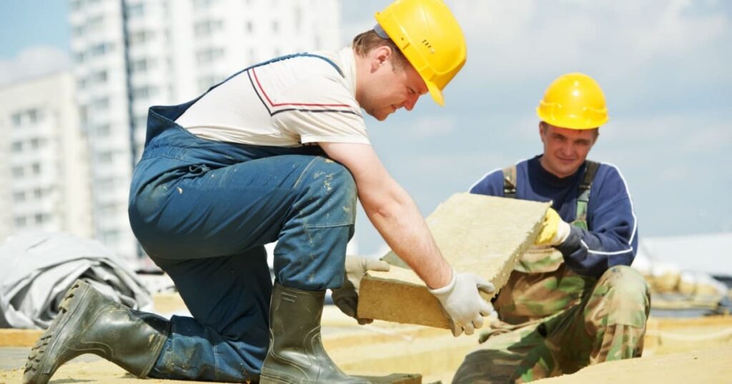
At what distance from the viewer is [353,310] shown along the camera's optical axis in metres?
3.55

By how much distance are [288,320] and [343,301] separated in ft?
1.74

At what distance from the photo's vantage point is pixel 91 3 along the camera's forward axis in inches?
2202

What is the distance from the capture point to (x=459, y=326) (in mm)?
3338

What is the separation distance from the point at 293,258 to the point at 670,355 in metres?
1.70

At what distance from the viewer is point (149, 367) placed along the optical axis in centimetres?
330

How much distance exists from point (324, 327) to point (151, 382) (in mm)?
4375

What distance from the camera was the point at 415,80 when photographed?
3371mm

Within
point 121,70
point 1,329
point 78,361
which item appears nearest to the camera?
point 78,361

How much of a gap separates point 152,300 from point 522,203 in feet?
10.6

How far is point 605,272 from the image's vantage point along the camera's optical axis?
4.26 meters

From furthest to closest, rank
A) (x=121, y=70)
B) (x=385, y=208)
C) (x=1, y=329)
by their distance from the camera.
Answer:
(x=121, y=70) → (x=1, y=329) → (x=385, y=208)

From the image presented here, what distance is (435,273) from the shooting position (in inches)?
124

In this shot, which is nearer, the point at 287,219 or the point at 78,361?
the point at 287,219

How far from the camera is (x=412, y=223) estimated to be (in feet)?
9.89

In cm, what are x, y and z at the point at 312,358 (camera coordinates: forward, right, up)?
(309, -18, -57)

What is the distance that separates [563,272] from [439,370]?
2.05 metres

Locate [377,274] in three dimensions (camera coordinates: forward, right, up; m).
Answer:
(3.46, 0.05, -0.32)

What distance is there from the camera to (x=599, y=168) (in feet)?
15.3

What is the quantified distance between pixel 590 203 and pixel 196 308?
85.2 inches

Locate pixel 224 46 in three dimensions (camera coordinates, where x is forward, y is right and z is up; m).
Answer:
(50.03, -7.86, 8.09)

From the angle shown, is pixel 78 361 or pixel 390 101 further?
pixel 78 361

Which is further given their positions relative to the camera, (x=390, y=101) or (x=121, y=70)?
(x=121, y=70)
